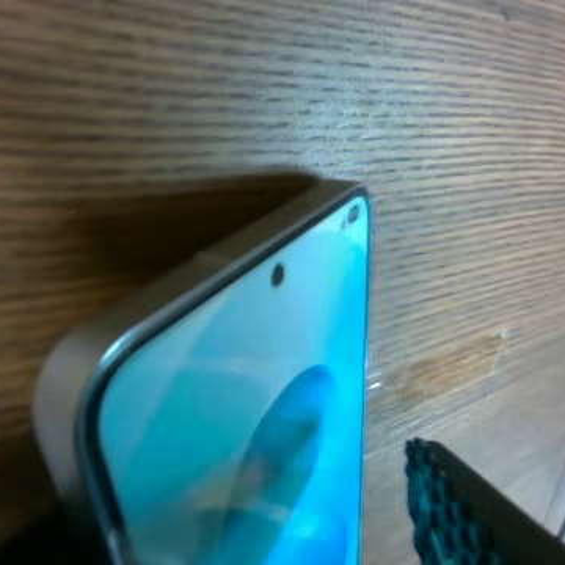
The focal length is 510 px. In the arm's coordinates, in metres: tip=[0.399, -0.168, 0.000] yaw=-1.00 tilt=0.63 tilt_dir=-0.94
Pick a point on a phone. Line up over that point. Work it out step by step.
Phone: pixel (201, 391)
Spot straight below the gripper: (289, 463)
Gap right in the image: about -0.021 m
Gap up in the image: about 0.032 m
Image right, in the arm's axes = (cos(yaw), sin(yaw)) = (cos(-1.00), sin(-1.00)) = (0.540, -0.841)
Image up, in the arm's axes = (-sin(yaw), cos(yaw)) = (0.841, 0.540)
Move = gap right * image right + gap up * image up = -0.021 * (0.540, -0.841) + 0.032 * (0.841, 0.540) = (0.016, 0.035) m
Target = tip + move = (0.399, -0.168) + (0.016, 0.035) = (0.415, -0.133) m
Length of the move = sqrt(0.016^2 + 0.035^2) = 0.038 m
Lined up before moving (within 0.02 m)? 0.038 >= 0.02, so no
